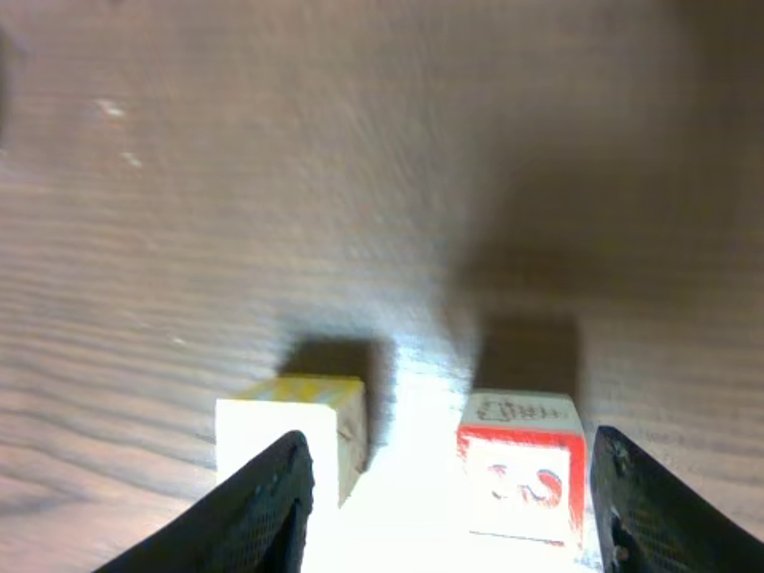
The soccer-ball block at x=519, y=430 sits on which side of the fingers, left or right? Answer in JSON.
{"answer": "right"}

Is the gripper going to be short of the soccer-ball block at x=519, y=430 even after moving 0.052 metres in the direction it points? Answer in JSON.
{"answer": false}

